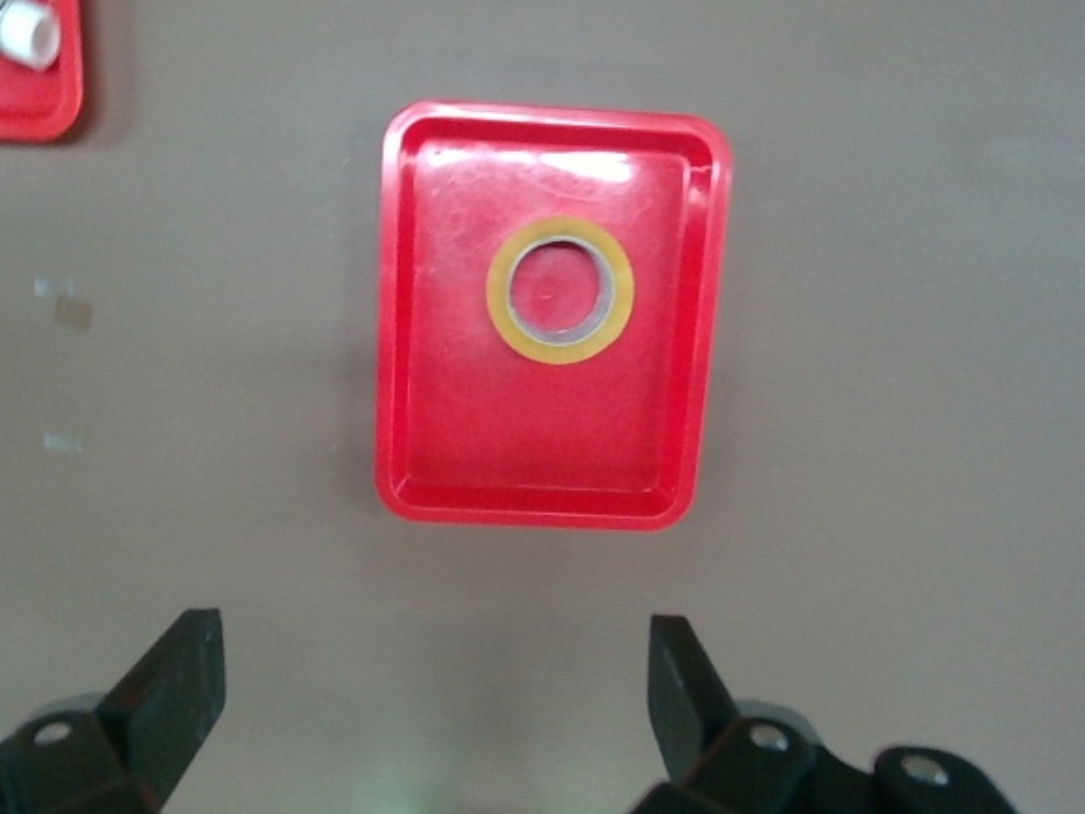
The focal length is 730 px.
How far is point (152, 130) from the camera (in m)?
0.56
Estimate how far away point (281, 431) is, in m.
0.61
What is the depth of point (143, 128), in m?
0.56
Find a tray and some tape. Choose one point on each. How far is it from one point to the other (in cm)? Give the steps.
Tray: at (513, 204), depth ≈ 58.0 cm
Tape: at (571, 345), depth ≈ 56.4 cm
Gap across the image ≈ 12.1 cm
Depth gap = 58.0 - 56.4 = 1.6 cm
Straight-line distance = sqrt(gap across the image^2 + depth gap^2) = sqrt(12.1^2 + 1.6^2) = 12.2 cm
